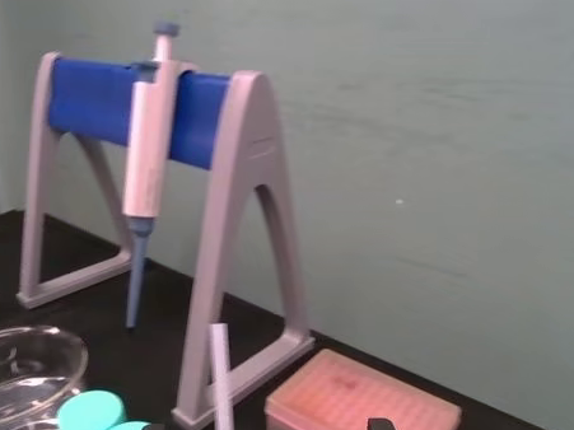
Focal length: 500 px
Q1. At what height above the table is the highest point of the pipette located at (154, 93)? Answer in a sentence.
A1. Measured up from the table, the highest point of the pipette located at (154, 93) is at 0.287 m.

